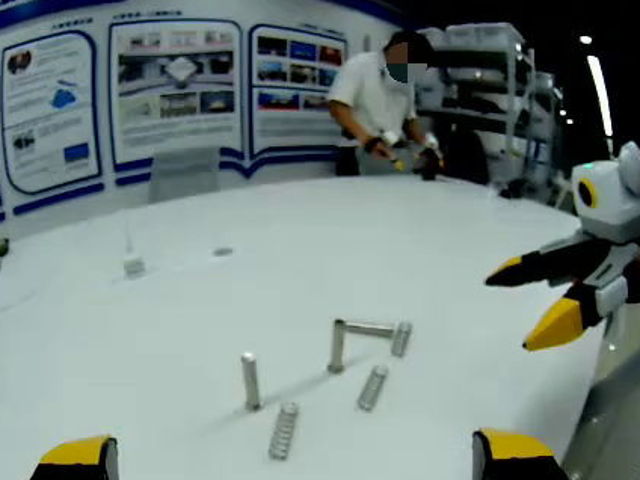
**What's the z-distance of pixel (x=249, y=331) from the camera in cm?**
36 centimeters

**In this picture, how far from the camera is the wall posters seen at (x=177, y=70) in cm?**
185 centimeters

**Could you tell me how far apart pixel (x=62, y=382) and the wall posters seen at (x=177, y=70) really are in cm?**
221 centimeters

